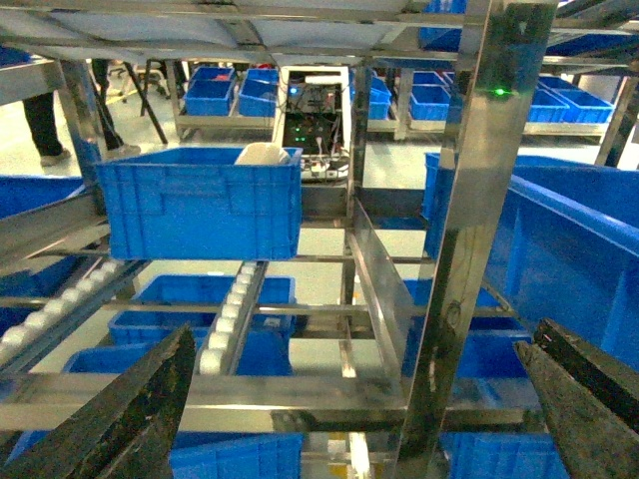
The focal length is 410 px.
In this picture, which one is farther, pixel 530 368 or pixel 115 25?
pixel 115 25

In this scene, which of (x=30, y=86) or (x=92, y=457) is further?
(x=30, y=86)

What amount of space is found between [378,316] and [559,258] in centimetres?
26.4

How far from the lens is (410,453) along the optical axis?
39.8 cm

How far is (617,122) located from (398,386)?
100.0cm

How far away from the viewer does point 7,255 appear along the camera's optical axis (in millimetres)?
732

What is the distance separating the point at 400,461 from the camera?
1.324 feet

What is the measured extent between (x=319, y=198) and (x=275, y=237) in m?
0.428

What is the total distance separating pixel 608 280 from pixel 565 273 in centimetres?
6.7

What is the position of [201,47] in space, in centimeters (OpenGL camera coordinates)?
(-21.9, 34.3, -68.4)

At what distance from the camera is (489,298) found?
696mm

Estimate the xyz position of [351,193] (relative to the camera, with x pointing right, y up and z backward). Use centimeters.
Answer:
(5.9, 14.5, -106.0)

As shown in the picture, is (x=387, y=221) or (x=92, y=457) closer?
(x=92, y=457)

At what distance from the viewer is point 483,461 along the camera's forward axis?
673 millimetres

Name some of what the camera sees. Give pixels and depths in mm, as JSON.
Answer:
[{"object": "smaller blue crate", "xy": [201, 205], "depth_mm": 646}]

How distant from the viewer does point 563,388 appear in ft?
0.290

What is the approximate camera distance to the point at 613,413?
75mm

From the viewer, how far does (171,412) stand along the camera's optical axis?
3.37 inches
